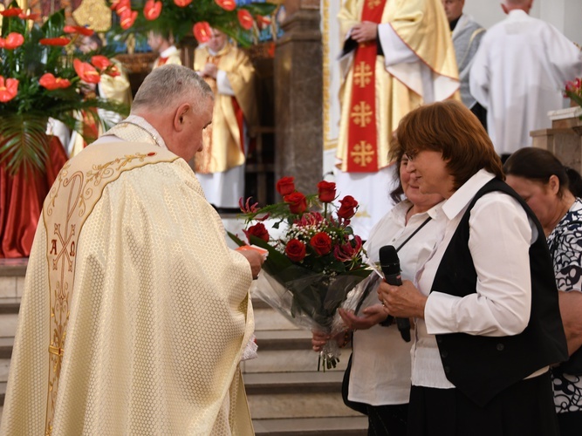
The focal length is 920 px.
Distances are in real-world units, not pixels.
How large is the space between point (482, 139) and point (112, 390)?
128 cm

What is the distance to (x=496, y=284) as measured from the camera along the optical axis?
2404mm

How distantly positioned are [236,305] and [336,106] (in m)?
6.29

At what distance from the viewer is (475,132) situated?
2603mm

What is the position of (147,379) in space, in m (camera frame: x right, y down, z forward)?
(-0.41, 0.47, 2.63)

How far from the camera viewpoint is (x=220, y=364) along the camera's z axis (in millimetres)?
2741

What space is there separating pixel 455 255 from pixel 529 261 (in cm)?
20

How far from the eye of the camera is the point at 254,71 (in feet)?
33.6

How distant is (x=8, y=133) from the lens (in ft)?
21.9

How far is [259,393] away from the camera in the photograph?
5.07 meters

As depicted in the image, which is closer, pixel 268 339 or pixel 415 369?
pixel 415 369

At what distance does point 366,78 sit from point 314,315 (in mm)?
4730

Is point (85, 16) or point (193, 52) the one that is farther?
point (85, 16)

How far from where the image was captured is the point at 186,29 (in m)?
7.37

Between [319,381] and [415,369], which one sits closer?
[415,369]

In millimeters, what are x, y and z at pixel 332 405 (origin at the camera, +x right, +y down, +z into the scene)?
(233, 1045, 5090)

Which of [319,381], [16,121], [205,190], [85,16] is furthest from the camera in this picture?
[85,16]

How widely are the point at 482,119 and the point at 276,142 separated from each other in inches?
120

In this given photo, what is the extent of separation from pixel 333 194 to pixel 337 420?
2.26 metres

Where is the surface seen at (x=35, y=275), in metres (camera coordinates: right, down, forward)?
(-0.82, 0.18, 2.93)

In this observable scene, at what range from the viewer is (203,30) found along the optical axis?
7.24m

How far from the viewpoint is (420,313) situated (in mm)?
2587

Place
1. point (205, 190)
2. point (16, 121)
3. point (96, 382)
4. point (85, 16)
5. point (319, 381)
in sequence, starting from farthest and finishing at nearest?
point (85, 16) > point (205, 190) > point (16, 121) > point (319, 381) > point (96, 382)
